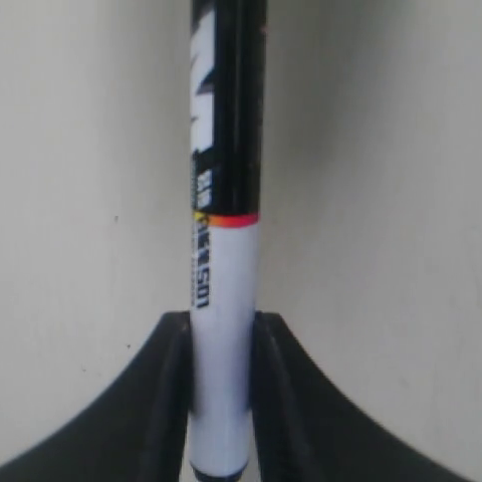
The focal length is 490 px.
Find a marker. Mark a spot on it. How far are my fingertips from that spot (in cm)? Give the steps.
Where the fingertips would meet: at (227, 350), depth ≈ 12.0 cm
Marker: at (228, 27), depth ≈ 8.8 cm
Ahead = object depth - fingertip depth = 8.8 - 12.0 = -3.2 cm
Right of the fingertips ≈ 0.0 cm
Down from the fingertips ≈ -6.6 cm
Total distance = sqrt(ahead^2 + right^2 + down^2) = sqrt((-3.2)^2 + 0.0^2 + (-6.6)^2) = 7.3 cm
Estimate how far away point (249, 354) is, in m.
0.108
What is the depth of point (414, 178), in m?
0.118
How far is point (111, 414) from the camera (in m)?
0.074
